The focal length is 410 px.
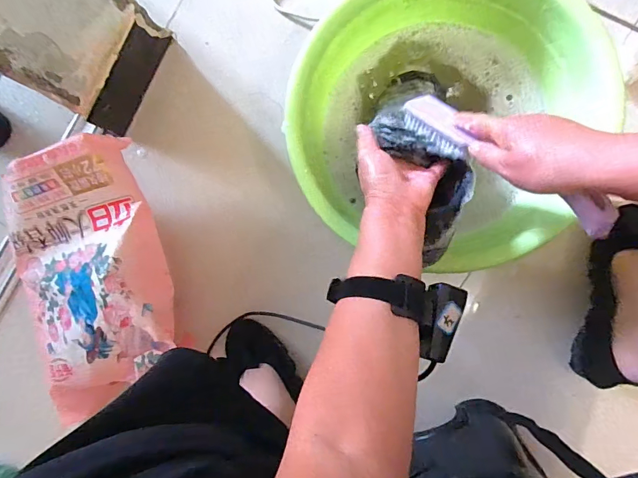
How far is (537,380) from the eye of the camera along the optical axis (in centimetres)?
61.7

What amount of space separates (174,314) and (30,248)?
24.0 cm

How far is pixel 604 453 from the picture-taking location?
63.0cm

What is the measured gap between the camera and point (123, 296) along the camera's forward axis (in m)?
0.50

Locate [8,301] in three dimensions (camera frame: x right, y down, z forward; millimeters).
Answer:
(-555, 112, 669)

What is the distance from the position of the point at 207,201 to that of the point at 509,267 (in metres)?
0.46

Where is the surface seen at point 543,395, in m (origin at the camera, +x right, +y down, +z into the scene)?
(0.309, 0.219, 0.611)

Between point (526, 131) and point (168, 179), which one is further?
point (168, 179)

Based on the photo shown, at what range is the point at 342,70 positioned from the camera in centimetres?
55.4

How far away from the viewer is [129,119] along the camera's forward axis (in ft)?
2.05

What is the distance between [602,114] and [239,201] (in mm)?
461

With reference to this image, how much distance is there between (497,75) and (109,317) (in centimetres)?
59.3

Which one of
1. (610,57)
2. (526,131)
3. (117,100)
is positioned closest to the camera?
(526,131)

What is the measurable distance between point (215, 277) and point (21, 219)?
0.29 metres

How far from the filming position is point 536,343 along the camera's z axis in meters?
0.63

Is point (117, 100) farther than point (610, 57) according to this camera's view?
Yes

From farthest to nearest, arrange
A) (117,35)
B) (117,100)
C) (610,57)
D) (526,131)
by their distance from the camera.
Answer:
(117,100)
(117,35)
(610,57)
(526,131)

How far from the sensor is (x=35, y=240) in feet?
1.82

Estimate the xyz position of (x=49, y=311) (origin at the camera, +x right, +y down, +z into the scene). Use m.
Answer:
(-0.407, 0.110, 0.572)

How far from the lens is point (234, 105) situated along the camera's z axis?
2.082ft

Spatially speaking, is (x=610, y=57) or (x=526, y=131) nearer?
(x=526, y=131)

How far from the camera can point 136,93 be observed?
62.0cm

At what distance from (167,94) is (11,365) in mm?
579
